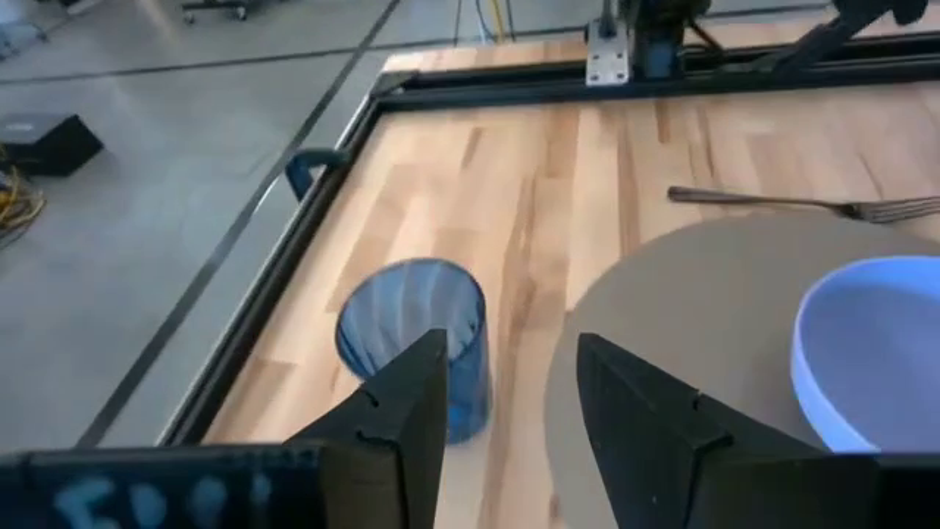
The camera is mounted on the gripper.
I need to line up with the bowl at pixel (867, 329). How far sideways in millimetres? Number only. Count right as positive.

243

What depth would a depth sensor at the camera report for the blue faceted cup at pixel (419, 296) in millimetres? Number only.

312

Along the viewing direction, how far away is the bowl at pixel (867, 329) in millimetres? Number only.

304

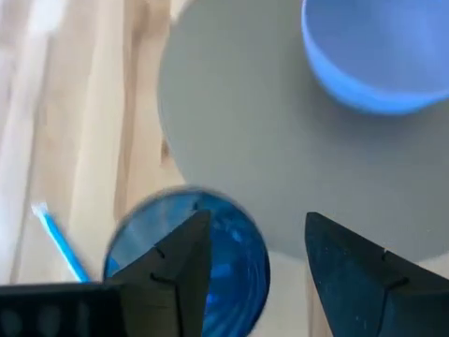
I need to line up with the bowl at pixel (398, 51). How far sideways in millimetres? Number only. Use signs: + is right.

147

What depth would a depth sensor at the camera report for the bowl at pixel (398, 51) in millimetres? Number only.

288

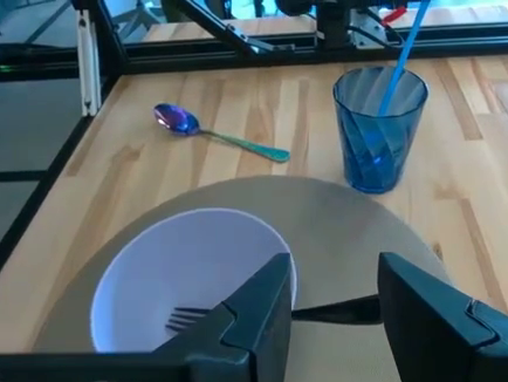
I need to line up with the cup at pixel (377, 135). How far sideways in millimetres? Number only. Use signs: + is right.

54

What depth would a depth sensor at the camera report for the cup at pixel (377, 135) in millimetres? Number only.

355

